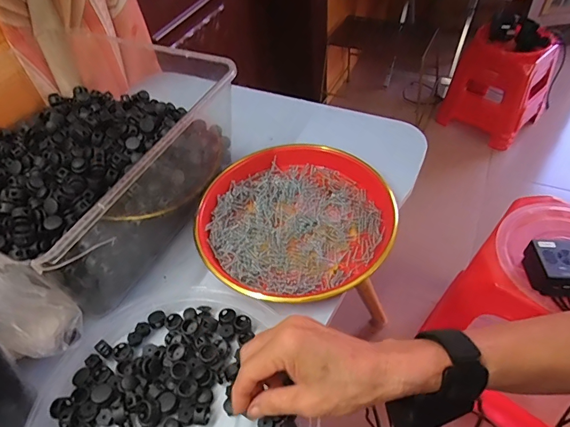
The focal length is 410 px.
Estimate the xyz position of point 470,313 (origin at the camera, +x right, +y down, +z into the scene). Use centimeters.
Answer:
(32.6, 17.5, 72.2)

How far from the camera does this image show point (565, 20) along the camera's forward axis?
7.354 feet

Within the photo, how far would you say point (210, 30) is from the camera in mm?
1162

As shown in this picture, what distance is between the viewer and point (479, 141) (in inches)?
62.48

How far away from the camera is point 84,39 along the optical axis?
21.94 inches

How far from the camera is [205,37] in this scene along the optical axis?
114.8 cm

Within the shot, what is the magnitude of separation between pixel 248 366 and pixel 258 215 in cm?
20.8

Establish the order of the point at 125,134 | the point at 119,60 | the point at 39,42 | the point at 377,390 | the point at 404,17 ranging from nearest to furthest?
the point at 377,390 → the point at 125,134 → the point at 39,42 → the point at 119,60 → the point at 404,17

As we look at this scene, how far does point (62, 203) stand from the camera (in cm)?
39.8

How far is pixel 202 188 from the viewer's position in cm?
49.6

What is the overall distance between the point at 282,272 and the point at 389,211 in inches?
5.41

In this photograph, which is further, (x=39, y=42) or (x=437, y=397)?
(x=39, y=42)

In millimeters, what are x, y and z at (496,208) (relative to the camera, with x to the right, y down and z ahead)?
(862, -19, 1682)

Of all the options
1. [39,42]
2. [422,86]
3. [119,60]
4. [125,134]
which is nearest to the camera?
[125,134]

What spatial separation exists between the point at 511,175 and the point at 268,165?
1448 mm

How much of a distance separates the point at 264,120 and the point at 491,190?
1.296 metres

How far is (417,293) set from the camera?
1.162 meters

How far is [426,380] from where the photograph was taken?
0.291 meters

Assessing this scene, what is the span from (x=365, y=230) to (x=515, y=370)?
0.661 ft

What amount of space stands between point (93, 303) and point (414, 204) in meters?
1.453

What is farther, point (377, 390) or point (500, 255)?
point (500, 255)

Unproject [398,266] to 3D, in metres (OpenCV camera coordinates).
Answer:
(0.326, 0.152, 1.178)

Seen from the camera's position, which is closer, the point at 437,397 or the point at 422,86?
the point at 437,397
